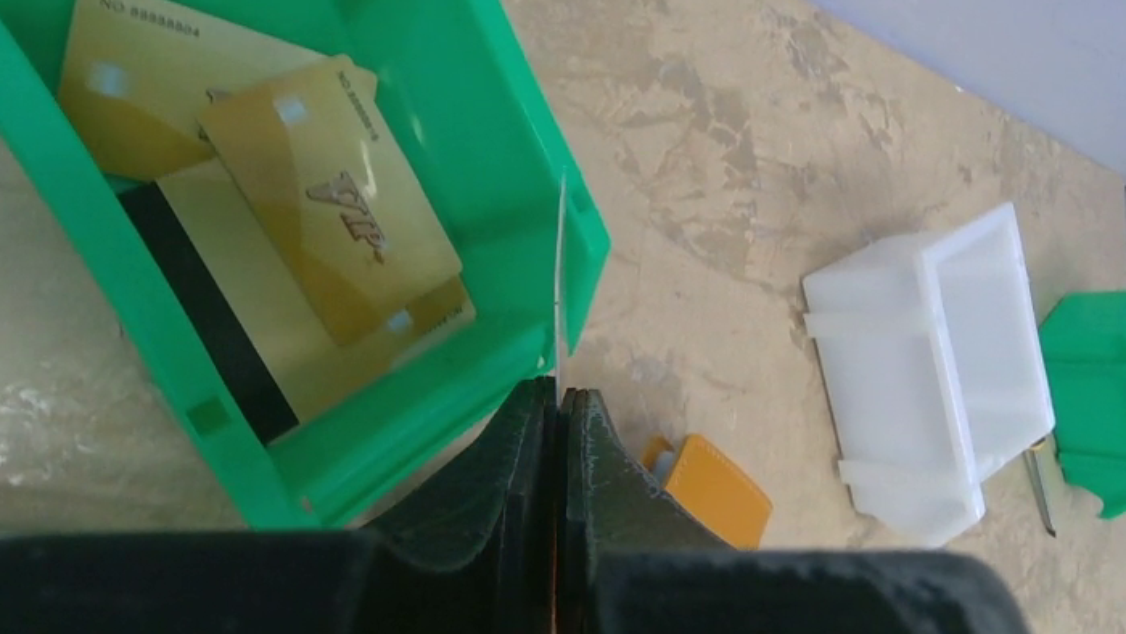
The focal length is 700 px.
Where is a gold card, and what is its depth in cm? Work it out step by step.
Position in the image: (301, 139)
Edges: (272, 79), (400, 309)
Apparent size = √((400 - 272)² + (309 - 79)²) = 263 px
Actual size ≈ 8.4 cm
Depth = focal length × actual size / apparent size = 700 × 8.4 / 263 = 22.4 cm
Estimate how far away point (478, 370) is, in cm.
22.2
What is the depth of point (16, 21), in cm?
18.3
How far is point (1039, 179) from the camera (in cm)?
63.2
